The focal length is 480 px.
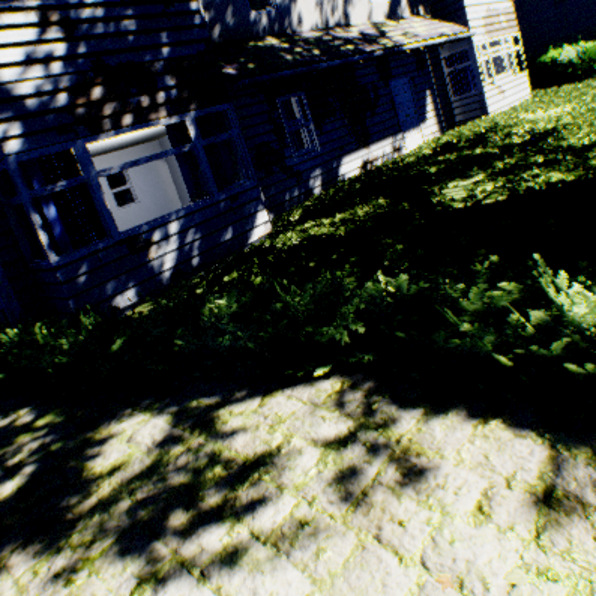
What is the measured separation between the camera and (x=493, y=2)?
1662 centimetres

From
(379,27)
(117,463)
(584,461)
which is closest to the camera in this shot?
(584,461)

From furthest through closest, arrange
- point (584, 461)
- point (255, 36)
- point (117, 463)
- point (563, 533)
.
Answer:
1. point (255, 36)
2. point (117, 463)
3. point (584, 461)
4. point (563, 533)

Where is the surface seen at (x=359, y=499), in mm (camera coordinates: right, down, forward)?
(367, 1250, 3246)

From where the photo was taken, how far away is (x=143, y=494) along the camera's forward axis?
368 centimetres

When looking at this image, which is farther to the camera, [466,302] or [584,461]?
[466,302]

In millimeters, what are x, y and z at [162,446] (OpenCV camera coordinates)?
(-1188, 1264, 4220)

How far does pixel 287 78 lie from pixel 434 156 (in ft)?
15.4

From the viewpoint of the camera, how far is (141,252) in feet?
24.2

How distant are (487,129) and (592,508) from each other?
1278 cm

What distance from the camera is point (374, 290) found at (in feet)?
15.1

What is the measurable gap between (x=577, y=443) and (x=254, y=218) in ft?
22.1

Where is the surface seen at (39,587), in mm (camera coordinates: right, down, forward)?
(-1645, 1812, 3102)

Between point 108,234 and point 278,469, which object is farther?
point 108,234

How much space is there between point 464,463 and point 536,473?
1.32ft

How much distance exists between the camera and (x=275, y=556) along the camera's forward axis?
2987 mm

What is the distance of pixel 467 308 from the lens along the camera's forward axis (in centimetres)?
410

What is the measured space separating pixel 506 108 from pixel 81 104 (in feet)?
51.1

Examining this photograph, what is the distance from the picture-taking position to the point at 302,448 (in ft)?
12.4

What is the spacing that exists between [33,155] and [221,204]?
3.24 metres

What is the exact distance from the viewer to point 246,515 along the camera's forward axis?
130 inches

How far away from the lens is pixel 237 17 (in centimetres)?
1002

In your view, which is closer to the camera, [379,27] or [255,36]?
[255,36]
